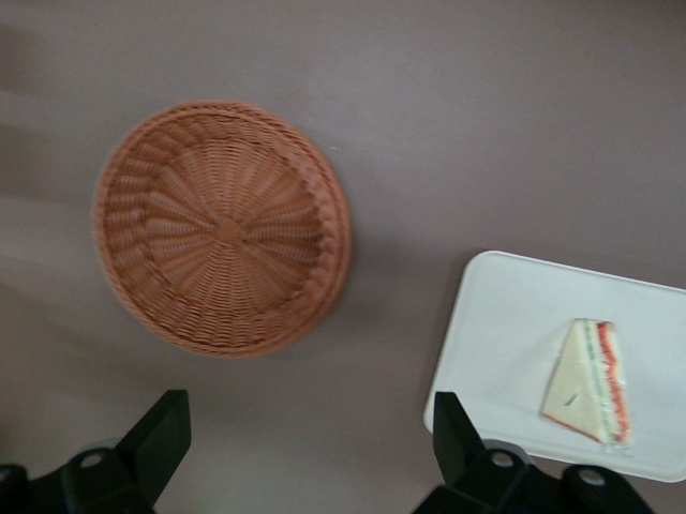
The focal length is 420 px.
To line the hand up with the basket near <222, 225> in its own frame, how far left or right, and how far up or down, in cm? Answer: It's 13.5 cm to the left and 4.0 cm up.
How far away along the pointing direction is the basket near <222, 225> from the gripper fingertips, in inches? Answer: Something like 13.8 in.
